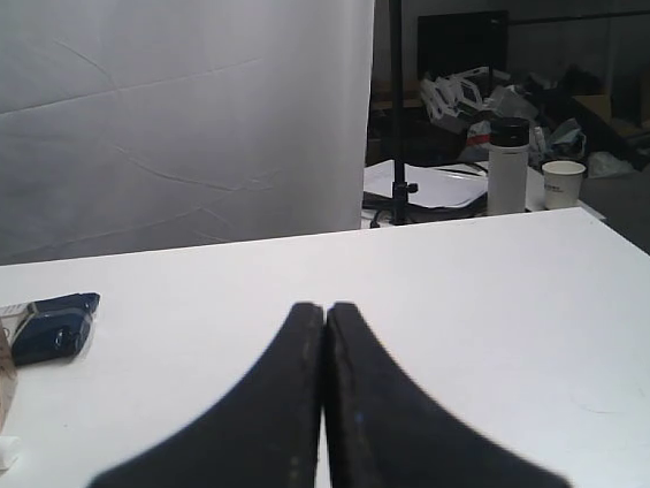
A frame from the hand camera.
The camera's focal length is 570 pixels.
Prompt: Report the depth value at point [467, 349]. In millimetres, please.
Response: 501 mm

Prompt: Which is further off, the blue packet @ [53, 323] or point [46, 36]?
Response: point [46, 36]

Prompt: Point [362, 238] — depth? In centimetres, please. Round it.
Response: 71 cm

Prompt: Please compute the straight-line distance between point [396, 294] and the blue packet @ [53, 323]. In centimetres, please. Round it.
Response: 33 cm

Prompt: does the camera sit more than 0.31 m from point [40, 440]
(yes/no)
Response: yes

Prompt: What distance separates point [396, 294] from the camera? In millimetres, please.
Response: 590 mm

